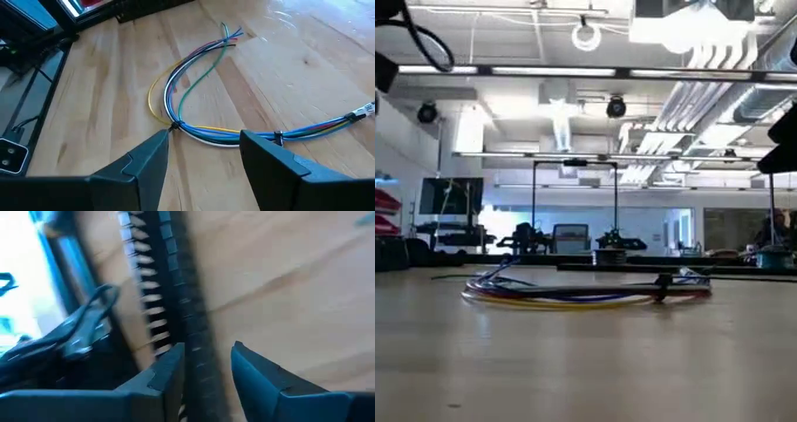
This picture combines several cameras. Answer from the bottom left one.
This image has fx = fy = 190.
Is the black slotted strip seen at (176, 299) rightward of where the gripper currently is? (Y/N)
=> N
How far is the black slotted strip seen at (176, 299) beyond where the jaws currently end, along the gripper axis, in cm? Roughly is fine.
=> ~10 cm
